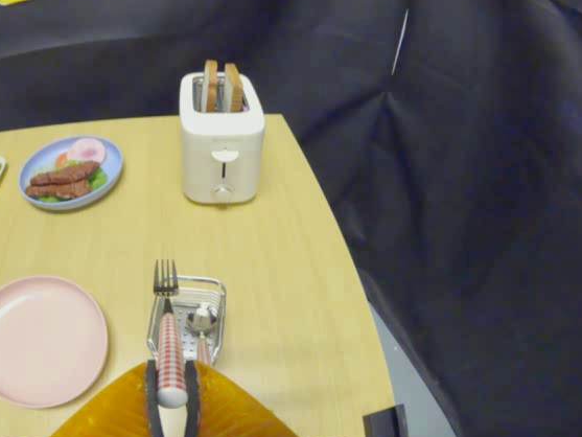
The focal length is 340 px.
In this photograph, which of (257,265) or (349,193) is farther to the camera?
(349,193)

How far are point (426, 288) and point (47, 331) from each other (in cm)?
98.9

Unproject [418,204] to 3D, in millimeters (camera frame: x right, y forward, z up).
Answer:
(389, 959, 46)

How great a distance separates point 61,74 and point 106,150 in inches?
12.12

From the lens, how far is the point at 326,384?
37.4 cm

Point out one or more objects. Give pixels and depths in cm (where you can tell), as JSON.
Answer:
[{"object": "square wire cutlery holder", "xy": [183, 308]}, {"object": "round pink plate", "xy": [39, 341], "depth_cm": 30.6}]

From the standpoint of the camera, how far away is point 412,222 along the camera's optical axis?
3.275 feet

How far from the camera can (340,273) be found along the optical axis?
50.9 cm

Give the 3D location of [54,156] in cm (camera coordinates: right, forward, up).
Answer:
(-44.9, 52.7, 14.4)

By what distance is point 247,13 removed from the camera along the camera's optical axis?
660 mm

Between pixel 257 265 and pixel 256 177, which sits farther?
pixel 256 177

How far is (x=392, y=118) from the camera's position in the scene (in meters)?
0.957

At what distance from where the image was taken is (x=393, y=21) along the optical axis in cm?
75.7

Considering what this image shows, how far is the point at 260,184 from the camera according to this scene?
2.016 ft

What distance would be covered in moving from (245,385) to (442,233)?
745mm

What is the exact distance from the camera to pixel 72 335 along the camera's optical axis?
0.328m

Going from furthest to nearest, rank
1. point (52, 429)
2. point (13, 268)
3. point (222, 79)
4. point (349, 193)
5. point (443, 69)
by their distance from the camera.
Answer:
1. point (349, 193)
2. point (443, 69)
3. point (222, 79)
4. point (13, 268)
5. point (52, 429)

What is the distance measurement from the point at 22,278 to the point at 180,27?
690 millimetres
